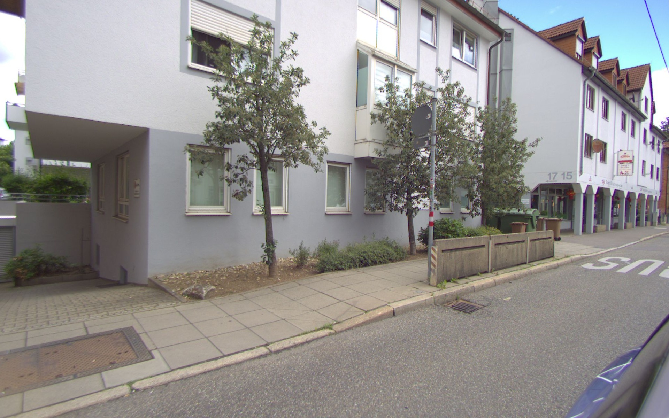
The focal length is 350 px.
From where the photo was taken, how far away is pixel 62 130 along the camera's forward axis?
279 inches

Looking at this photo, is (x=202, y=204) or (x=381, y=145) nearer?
(x=202, y=204)

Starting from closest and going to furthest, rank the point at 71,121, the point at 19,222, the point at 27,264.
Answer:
the point at 71,121 → the point at 27,264 → the point at 19,222

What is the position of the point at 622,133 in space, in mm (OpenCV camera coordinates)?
(21113, -4948, 25003)

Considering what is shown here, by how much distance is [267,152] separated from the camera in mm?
6731

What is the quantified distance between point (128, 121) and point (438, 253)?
19.7 feet

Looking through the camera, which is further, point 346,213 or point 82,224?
point 82,224

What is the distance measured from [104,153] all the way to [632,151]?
30.6m

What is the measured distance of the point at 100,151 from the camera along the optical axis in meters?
10.4

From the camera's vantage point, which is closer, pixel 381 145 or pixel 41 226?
pixel 381 145

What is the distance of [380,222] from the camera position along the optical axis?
35.0ft

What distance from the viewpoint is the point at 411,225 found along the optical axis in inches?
460

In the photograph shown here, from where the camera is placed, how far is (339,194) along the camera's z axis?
1013 centimetres

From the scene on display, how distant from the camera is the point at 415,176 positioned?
849 centimetres

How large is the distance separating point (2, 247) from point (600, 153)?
3170 cm

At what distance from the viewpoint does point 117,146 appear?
9.15 m

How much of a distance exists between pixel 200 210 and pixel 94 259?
858 cm

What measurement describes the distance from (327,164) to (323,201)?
3.17ft

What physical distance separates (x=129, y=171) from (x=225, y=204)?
2510 millimetres

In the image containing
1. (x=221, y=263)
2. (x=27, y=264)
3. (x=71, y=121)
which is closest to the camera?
(x=71, y=121)

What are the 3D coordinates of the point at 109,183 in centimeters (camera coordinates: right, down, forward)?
(-653, -63, 1027)

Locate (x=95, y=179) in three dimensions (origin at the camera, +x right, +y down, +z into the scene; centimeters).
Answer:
(-868, -91, 1282)

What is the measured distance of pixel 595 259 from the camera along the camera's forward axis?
10763 mm
